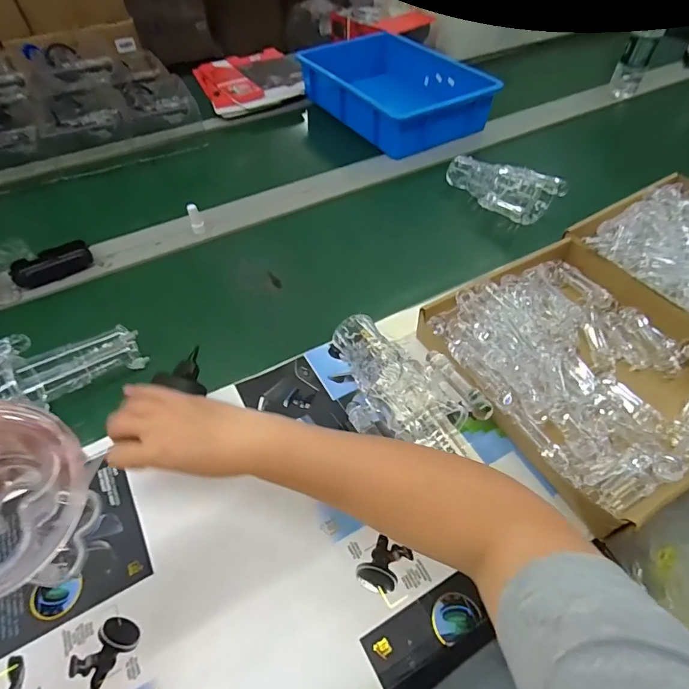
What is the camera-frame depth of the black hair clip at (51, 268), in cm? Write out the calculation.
Edges: (11, 279), (90, 251)
Real size across the line of sight ≈ 13.0 cm
Apparent size = √((90 - 11)² + (279 - 251)²) = 84 px
Focal length ≈ 430 px
Depth = focal length × real size / apparent size = 430 × 13.0 / 84 = 66.5 cm
